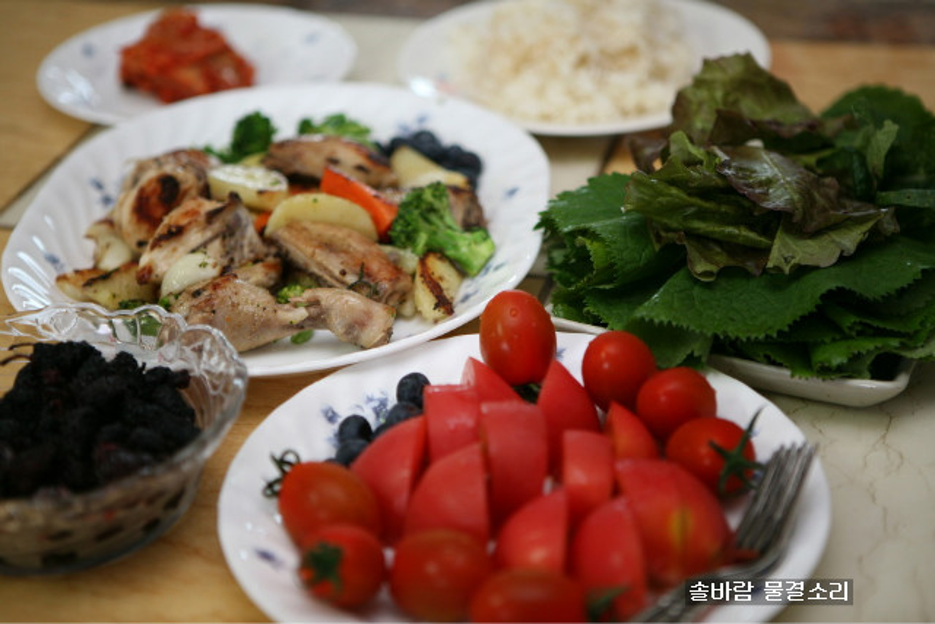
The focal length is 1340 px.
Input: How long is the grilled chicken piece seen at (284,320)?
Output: Roughly 3.8 inches.
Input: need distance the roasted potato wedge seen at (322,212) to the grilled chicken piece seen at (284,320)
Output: Roughly 3.1 inches.
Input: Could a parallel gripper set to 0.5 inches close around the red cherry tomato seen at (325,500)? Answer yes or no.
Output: No.
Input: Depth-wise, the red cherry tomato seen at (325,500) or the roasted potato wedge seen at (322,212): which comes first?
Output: The red cherry tomato.
